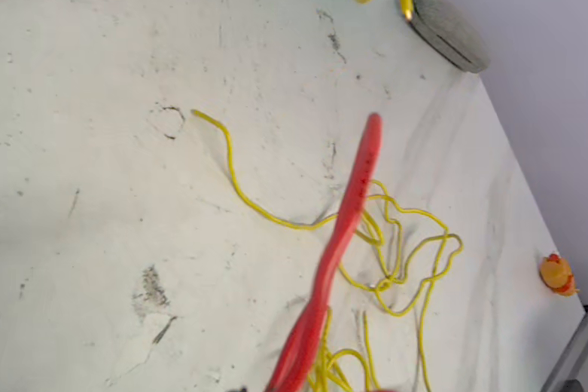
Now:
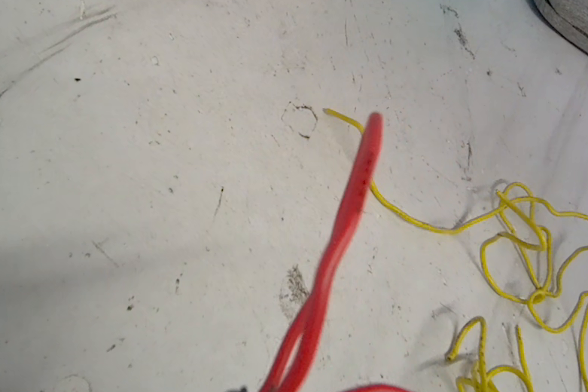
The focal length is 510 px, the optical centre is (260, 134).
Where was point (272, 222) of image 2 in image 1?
[129, 223]
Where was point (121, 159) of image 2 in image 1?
out of view
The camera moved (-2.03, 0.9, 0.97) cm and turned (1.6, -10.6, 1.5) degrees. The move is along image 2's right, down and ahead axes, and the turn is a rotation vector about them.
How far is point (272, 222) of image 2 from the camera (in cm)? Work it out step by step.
Same point in image 1: (129, 223)
Lens distortion: small, but non-square pixels can throw off triangulation
Depth by eye ≈ 23.4 cm
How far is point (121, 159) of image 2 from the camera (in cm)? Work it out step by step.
Same point in image 1: out of view, so can't triangulate
Depth by eye ≈ 20.6 cm
